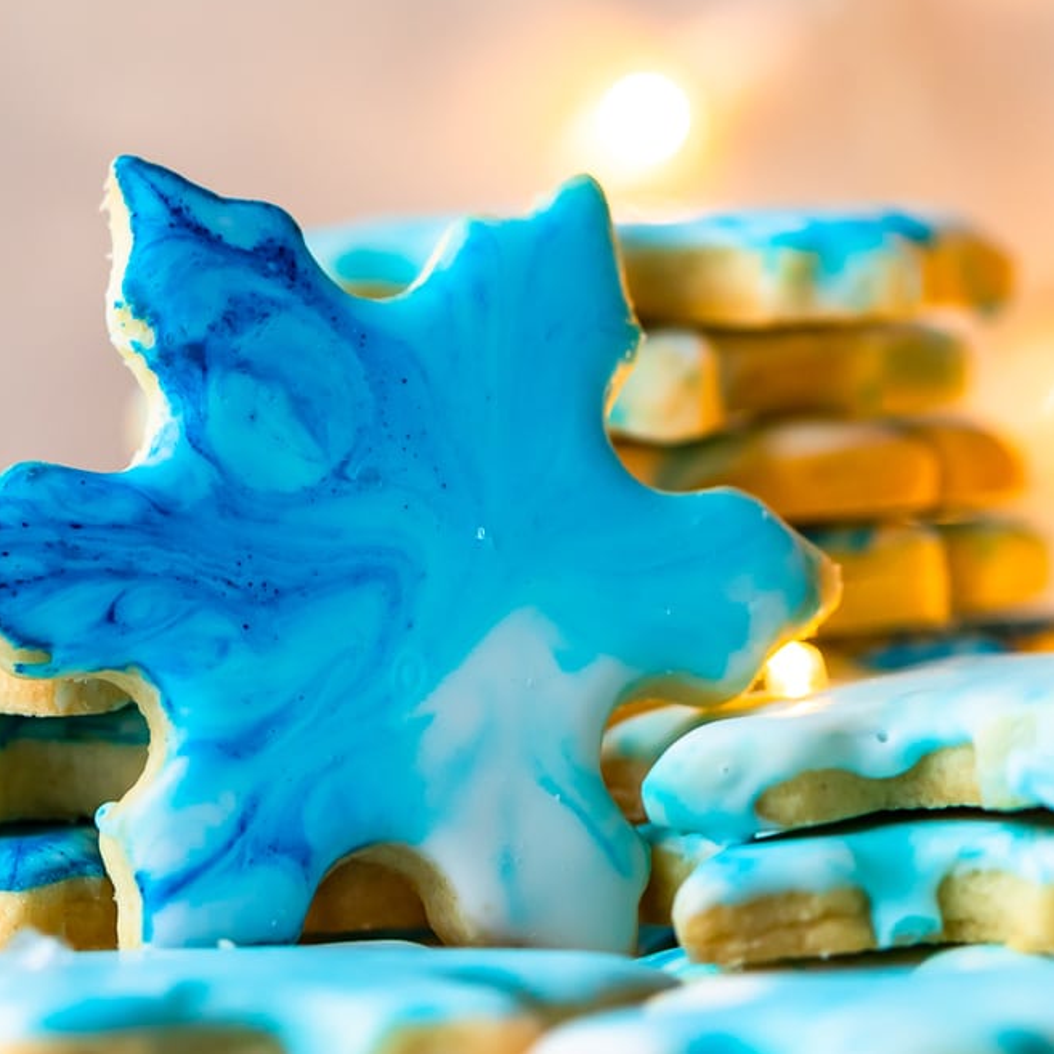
### Wider than 0.05 metres? I mean the snowflake-shaped cookie seen at (369, 575).
[A] Yes
[B] No
A

### Which one's nearer, the snowflake-shaped cookie seen at (369, 575) or the cookie lying flat seen at (161, 1037)?
[A] the snowflake-shaped cookie
[B] the cookie lying flat
B

